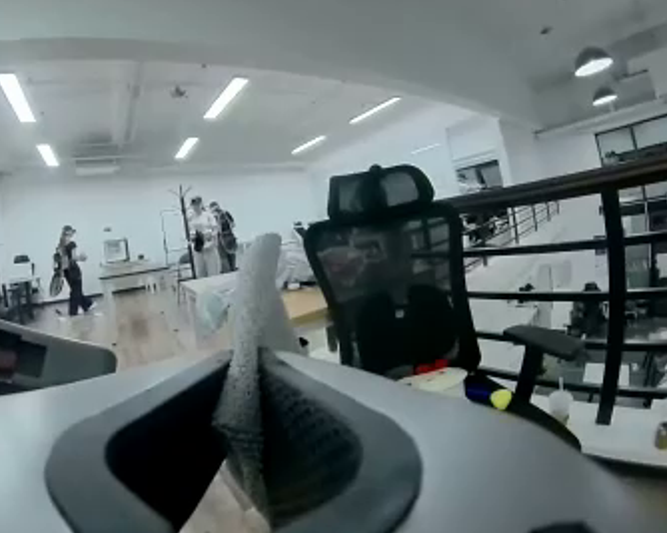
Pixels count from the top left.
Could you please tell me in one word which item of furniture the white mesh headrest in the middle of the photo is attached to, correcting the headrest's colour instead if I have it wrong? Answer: Black
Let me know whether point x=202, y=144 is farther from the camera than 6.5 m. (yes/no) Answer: no
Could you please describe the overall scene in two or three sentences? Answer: This is a bright indoor space with white walls, long ceiling lights and a few people standing or walking in the background. A mesh-backed office chair sits in the middle, beside a railing that overlooks a lower area on the right. Part of a grey device with a fuzzy, light grey upright piece fills the foreground.
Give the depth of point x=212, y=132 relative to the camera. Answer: 4.44 m
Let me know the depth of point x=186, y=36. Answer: 1.25 m
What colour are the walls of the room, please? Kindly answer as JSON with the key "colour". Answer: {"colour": "white"}
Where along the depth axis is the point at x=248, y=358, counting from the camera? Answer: 0.10 m
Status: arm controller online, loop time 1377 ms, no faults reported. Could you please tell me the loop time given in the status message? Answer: It is 1377 ms.
